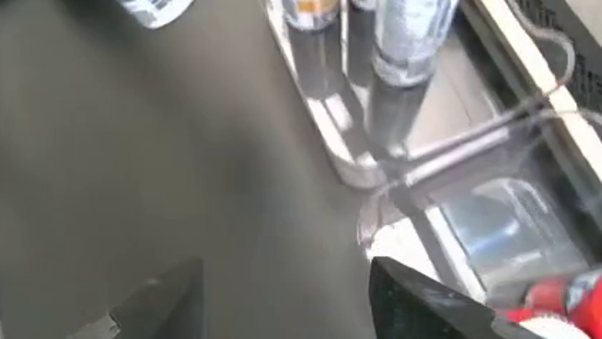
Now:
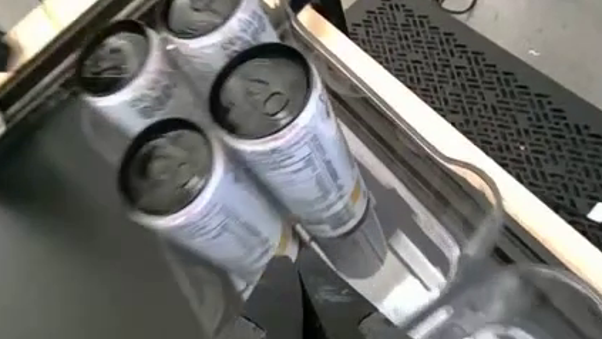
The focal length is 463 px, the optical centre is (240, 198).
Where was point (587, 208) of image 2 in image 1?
hidden
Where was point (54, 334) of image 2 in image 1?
[131, 118]
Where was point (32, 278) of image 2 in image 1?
[111, 68]
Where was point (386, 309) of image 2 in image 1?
[429, 150]
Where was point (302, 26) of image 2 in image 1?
out of view
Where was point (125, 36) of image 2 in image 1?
out of view
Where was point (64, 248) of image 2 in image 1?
[147, 48]
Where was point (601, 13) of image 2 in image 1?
out of view
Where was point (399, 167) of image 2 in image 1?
[468, 44]
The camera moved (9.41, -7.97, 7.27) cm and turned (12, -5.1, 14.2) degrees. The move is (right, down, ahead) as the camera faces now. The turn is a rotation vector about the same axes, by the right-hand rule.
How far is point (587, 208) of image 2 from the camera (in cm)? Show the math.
In image 1: hidden, so can't triangulate
Depth by eye ≈ 53.2 cm
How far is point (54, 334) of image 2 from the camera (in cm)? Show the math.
In image 1: (131, 118)
Lens distortion: small
Without the rotation = (131, 118) rotated by (-12, 5.1, -14.2) degrees = (170, 239)
Disparity in x = 170 - 54 = 116 px
Pixels from centre = 170 - 240 = -70 px
Depth = (focal length * move right - pixels from centre * move ahead) / disparity = (463 * 9.41 - (-70) * 7.27) / 116 = (4356.83 - (-508.9)) / 116 = 4865.73 / 116 = 41.9 cm
